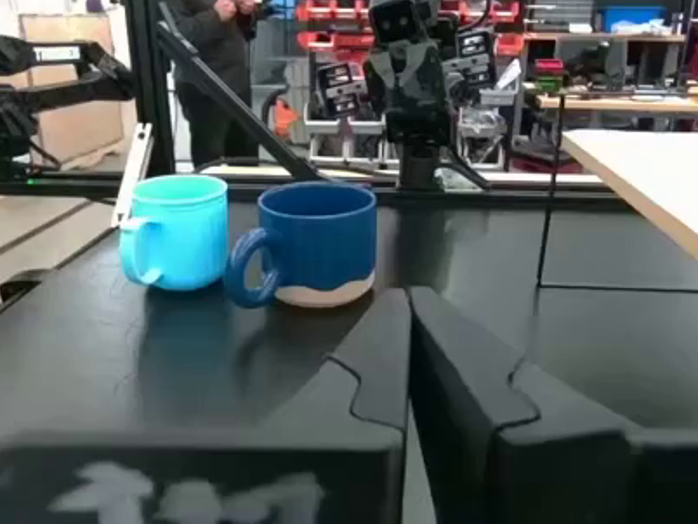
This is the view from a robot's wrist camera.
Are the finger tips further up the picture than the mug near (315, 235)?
no
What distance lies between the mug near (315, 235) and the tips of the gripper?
about 35.5 cm
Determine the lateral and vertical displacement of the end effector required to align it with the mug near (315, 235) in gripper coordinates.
left 4.0 cm, down 12.1 cm
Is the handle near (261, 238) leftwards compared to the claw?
yes
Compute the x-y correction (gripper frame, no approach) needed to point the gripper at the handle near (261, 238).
left 8.2 cm, down 12.0 cm
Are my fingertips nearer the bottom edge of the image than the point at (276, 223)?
yes
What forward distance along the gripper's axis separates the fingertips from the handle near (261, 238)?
about 32.2 cm
